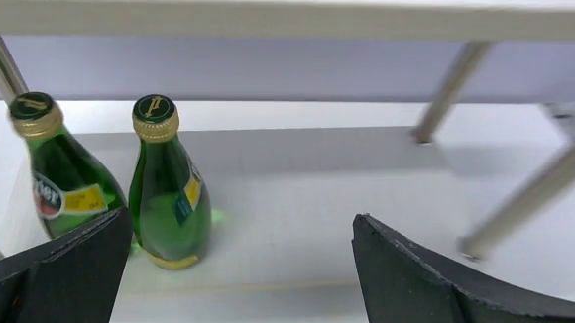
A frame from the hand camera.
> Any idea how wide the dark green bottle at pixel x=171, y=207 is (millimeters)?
52 millimeters
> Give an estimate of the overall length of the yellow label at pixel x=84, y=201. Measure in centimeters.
2.8 centimeters
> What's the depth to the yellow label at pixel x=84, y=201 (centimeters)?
27.9 centimeters
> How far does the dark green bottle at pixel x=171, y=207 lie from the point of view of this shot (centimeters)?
28.3 centimeters
